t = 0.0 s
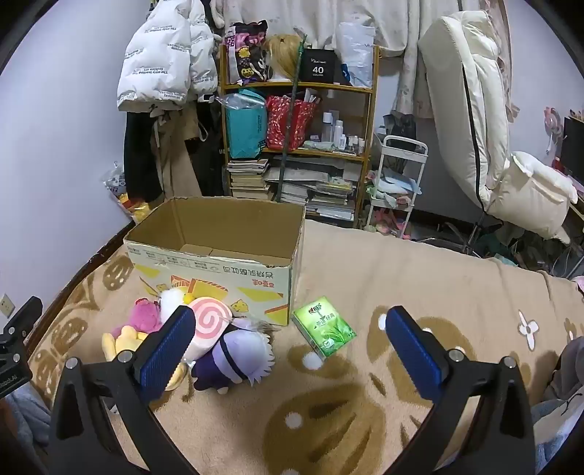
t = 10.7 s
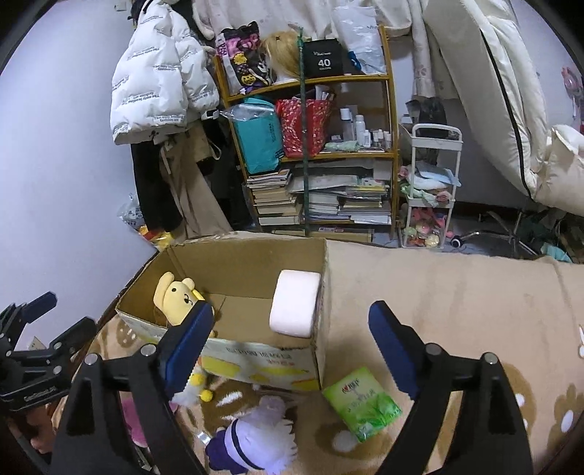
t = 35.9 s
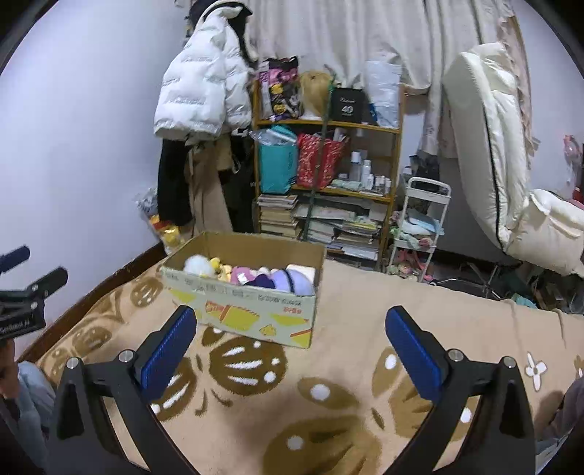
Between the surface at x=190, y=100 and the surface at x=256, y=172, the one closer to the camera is the surface at x=190, y=100.
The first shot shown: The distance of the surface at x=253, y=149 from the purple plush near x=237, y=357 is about 95 centimeters.
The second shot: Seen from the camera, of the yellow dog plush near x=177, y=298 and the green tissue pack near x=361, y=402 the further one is the yellow dog plush.
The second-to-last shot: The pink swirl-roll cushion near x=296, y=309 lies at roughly 25 centimeters from the camera.
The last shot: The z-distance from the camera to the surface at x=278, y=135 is 96 centimeters.
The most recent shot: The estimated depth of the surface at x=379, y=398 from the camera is 24 centimeters.
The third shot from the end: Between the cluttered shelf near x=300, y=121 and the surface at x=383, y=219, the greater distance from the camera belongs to the surface at x=383, y=219.
